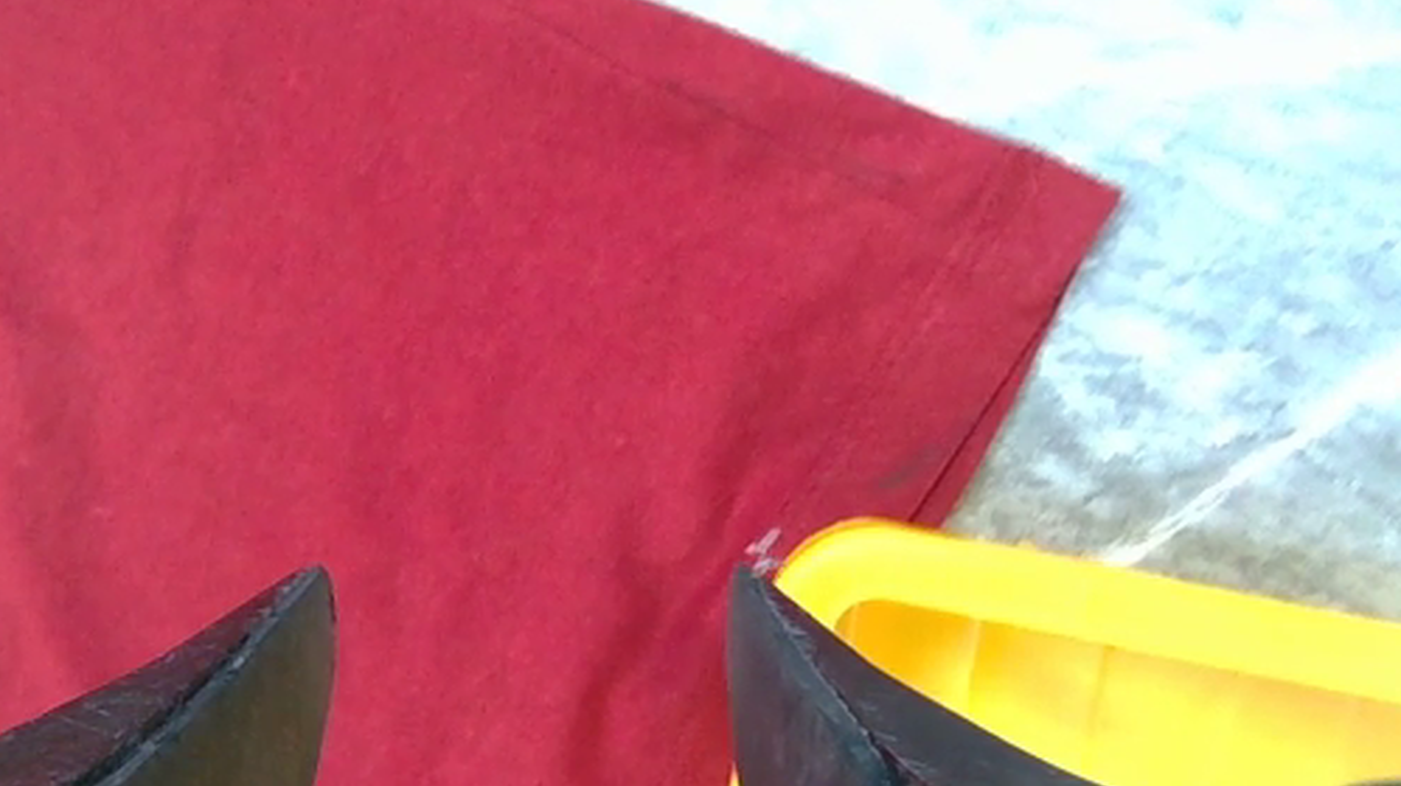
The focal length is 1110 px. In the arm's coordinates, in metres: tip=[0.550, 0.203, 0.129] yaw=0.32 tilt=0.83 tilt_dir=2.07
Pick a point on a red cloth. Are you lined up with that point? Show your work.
Red cloth: pixel (158, 220)
Where the gripper would land if lowered straight down: (640, 510)
Gap right in the picture ≈ -0.121 m
Gap up in the picture ≈ 0.071 m
Picture right, in the arm's axes = (cos(yaw), sin(yaw)) = (cos(0.32), sin(0.32)) = (0.949, 0.315)
Picture up, in the arm's axes = (-sin(yaw), cos(yaw)) = (-0.315, 0.949)
Move = gap right * picture right + gap up * picture up = -0.121 * (0.949, 0.315) + 0.071 * (-0.315, 0.949) = (-0.137, 0.029) m
Target = tip + move = (0.550, 0.203) + (-0.137, 0.029) = (0.413, 0.232) m
Distance to move = sqrt((-0.137)^2 + 0.029^2) = 0.140 m
Lined up (within 0.02 m)? 0.140 >= 0.02, so no
